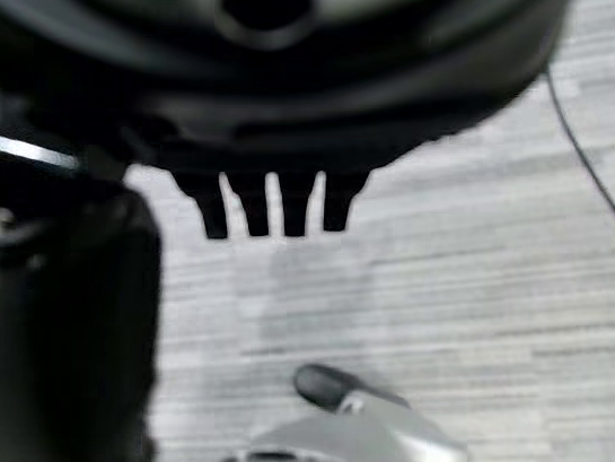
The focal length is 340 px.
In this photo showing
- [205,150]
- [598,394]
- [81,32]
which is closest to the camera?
[81,32]

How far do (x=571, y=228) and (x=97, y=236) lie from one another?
0.711 m

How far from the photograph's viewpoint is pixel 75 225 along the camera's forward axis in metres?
0.085

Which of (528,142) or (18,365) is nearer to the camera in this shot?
(18,365)

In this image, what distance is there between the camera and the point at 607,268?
57.9 cm

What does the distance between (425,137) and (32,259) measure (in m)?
0.100

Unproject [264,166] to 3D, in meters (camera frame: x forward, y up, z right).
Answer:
(0.080, 0.015, -0.010)

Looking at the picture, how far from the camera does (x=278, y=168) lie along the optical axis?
83 mm

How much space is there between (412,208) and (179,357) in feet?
1.709

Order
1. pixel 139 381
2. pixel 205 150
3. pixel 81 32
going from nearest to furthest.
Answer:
1. pixel 81 32
2. pixel 205 150
3. pixel 139 381

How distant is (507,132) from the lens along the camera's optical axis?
2.143 ft

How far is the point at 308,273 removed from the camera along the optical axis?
0.633m

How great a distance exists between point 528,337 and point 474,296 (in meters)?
0.100

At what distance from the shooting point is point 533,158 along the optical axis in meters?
0.636

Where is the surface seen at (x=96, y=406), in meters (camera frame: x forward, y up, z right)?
(0.114, -0.062, -0.075)

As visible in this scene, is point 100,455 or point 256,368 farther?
point 256,368

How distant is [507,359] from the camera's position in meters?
0.567

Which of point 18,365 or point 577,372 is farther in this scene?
point 577,372

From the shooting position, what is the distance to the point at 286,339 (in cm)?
61.1

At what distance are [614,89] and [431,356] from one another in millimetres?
573

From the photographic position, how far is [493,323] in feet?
1.903

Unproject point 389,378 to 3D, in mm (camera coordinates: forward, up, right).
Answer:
(577, -252, 139)

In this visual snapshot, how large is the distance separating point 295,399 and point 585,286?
0.514 metres
